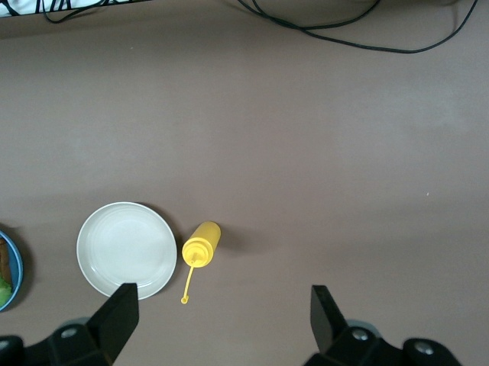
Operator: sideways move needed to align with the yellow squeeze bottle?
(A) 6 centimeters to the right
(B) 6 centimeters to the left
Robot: B
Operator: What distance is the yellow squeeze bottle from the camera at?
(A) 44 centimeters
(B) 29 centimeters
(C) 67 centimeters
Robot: A
